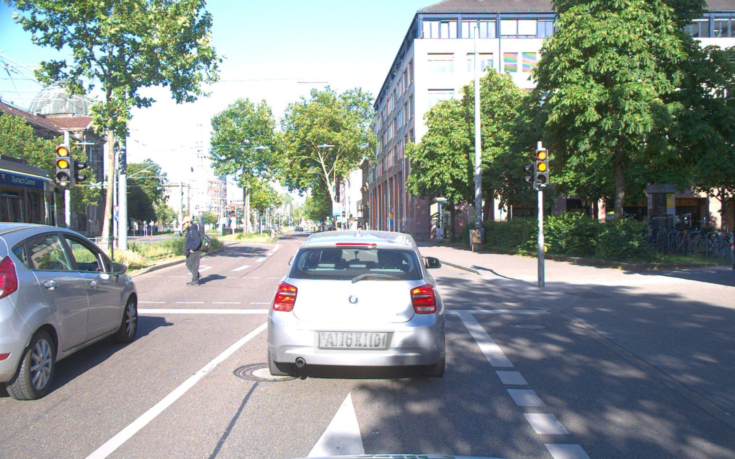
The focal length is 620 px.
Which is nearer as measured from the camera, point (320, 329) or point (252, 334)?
point (320, 329)

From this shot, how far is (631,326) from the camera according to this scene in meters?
9.18

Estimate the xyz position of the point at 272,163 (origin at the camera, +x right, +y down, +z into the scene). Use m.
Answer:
(-10.58, -6.26, 64.94)

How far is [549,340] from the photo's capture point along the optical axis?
817cm

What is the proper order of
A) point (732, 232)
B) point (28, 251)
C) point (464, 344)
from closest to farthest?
point (28, 251) → point (464, 344) → point (732, 232)

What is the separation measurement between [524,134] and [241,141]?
117 feet

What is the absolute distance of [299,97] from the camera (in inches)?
3024

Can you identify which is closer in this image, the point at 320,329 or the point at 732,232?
the point at 320,329

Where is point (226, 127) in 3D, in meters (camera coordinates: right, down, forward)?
(-13.78, -8.84, 58.06)

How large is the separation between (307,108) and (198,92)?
6035cm

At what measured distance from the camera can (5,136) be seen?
62360 mm

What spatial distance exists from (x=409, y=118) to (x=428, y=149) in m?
27.0

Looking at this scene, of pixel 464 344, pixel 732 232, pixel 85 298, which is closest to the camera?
pixel 85 298

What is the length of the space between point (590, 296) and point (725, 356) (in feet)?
20.4

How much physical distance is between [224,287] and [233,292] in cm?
121

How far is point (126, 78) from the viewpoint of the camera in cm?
1878

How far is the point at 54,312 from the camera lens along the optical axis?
5.41 m

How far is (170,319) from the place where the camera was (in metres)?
9.81

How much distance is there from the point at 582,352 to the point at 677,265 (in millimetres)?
13125

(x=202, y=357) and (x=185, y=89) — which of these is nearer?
(x=202, y=357)

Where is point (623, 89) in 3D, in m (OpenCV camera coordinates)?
(8.06, -4.18, 19.90)

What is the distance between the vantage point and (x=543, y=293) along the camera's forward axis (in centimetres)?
1394

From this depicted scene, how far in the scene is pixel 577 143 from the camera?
74.9ft
